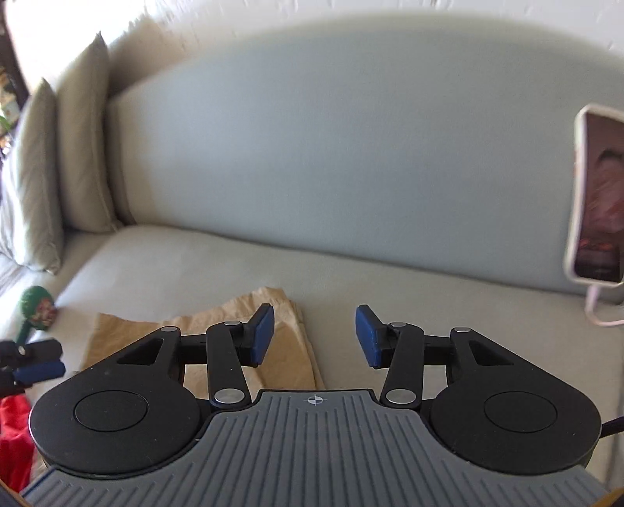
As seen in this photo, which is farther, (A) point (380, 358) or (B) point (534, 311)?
(B) point (534, 311)

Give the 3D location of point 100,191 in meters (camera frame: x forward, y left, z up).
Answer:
(0.501, 0.482, 0.125)

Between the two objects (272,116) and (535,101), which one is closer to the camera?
(535,101)

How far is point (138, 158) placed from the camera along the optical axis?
47.6 cm

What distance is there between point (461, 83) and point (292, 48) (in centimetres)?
18.4

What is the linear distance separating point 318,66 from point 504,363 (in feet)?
0.998

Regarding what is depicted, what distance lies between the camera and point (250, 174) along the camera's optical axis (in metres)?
0.356

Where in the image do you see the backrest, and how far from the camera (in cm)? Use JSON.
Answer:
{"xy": [332, 137], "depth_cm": 28.9}

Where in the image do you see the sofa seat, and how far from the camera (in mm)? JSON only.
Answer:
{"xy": [390, 281], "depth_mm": 276}

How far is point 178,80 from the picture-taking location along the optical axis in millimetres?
359

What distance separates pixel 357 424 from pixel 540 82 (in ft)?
0.945

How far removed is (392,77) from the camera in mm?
237

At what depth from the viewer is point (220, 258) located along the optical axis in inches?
13.91

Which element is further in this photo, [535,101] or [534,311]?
[534,311]

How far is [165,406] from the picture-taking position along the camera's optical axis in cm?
5.0

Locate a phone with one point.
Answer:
[599,199]

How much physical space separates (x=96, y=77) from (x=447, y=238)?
2.344 feet

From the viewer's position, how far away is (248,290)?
1.004 feet

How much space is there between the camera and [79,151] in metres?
0.443

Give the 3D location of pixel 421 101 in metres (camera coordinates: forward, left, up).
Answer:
(0.234, -0.094, 0.136)
